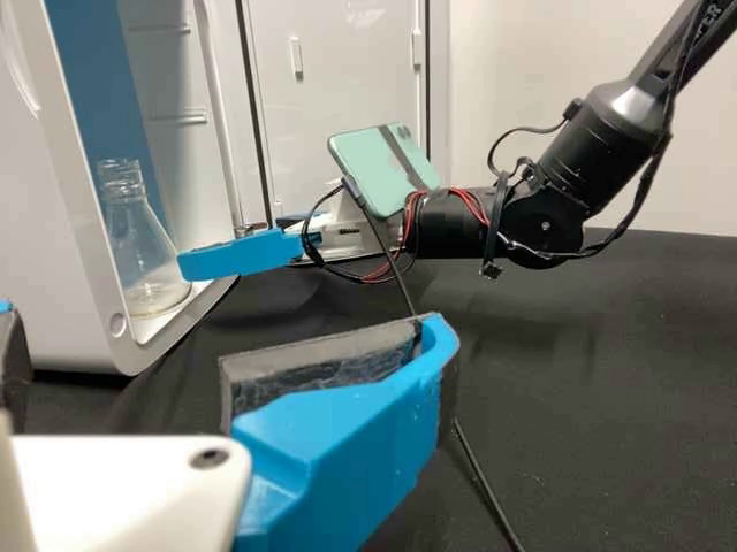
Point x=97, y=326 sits 403 mm from the camera.
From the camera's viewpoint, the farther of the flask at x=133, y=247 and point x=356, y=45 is point x=356, y=45.
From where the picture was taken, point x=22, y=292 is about 399 mm away.
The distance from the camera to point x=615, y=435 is 348 mm.
